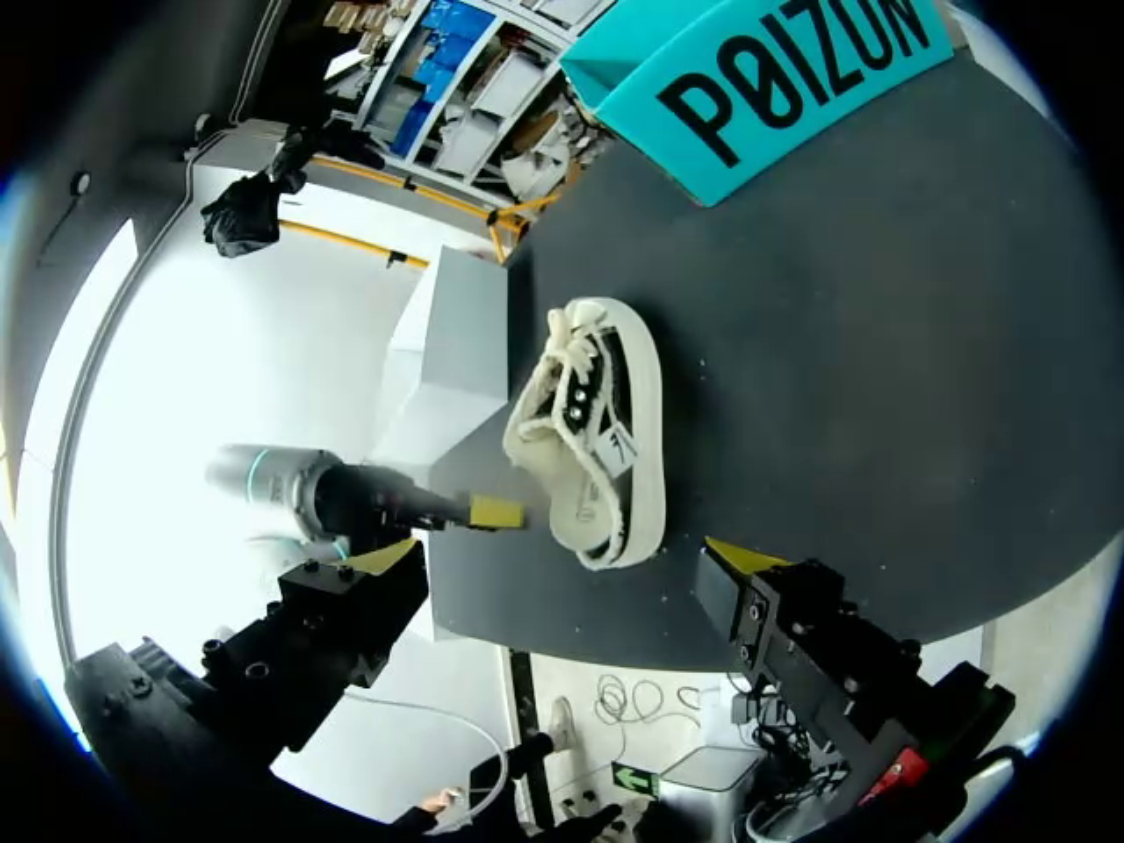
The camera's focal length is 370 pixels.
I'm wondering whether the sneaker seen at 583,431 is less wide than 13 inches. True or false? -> True.
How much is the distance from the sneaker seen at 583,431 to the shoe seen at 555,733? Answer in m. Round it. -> 1.69 metres.
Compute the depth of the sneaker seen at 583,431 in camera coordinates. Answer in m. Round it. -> 0.29 metres.
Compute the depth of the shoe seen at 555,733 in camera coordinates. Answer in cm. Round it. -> 121 centimetres.
